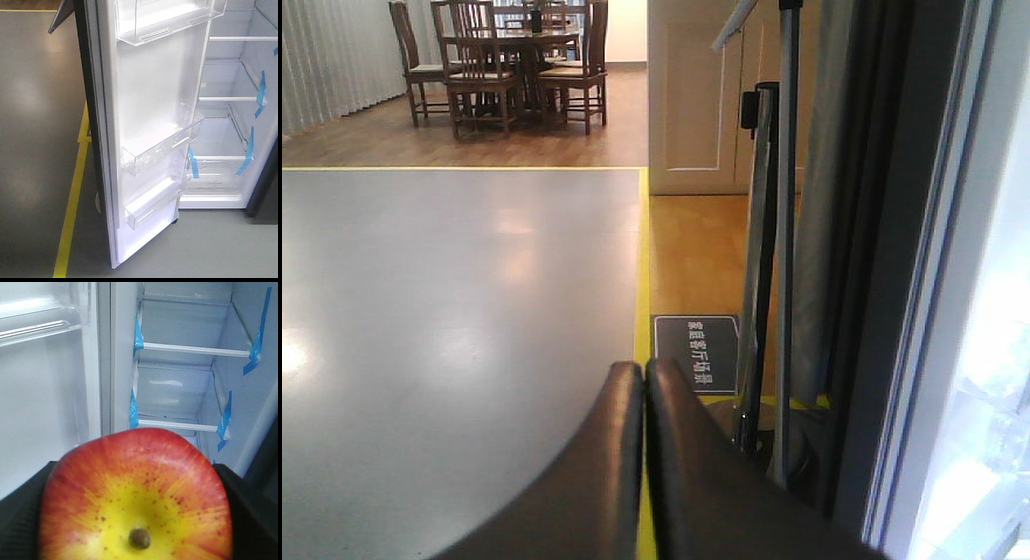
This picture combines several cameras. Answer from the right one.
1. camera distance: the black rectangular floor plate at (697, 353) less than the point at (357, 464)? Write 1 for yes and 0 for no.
0
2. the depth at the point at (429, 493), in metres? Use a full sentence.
The estimated depth of the point at (429, 493) from the camera is 1.315 metres.
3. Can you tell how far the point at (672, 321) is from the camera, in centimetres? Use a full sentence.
Looking through the camera, the point at (672, 321) is about 198.5 centimetres away.
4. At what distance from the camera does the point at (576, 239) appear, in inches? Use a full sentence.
Measured from the camera, the point at (576, 239) is 105.4 inches away.
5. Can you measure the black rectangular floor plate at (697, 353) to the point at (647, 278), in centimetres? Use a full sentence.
The vector from the black rectangular floor plate at (697, 353) to the point at (647, 278) has a length of 56.1 centimetres.
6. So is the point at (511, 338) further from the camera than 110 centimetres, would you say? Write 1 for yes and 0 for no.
1
